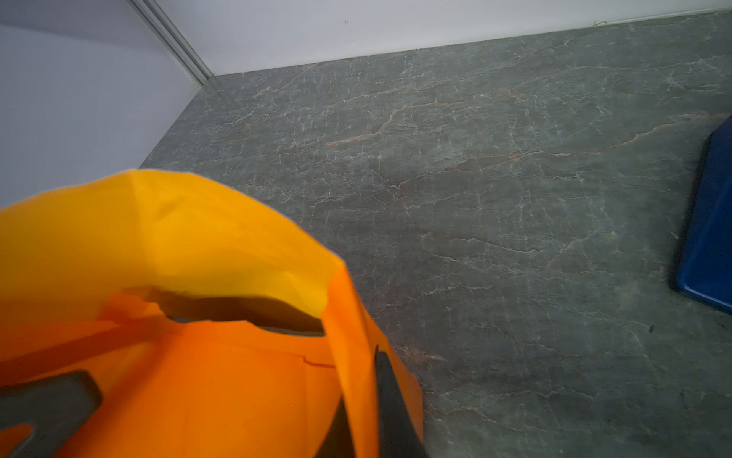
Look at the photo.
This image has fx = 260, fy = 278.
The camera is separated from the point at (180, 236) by 2.9 in.
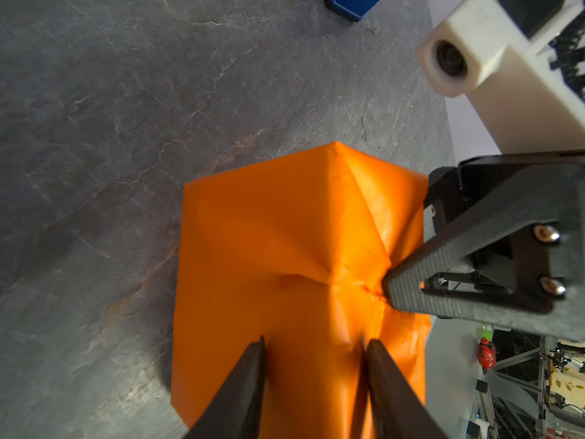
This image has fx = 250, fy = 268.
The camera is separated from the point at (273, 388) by 3.5 in.
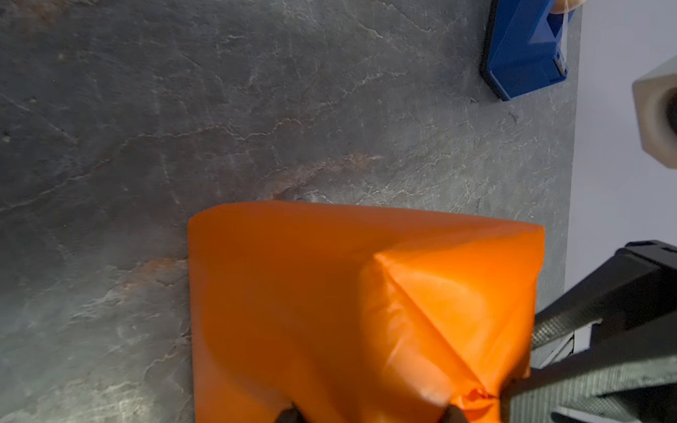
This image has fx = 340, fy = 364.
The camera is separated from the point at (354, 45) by 9.2 in.
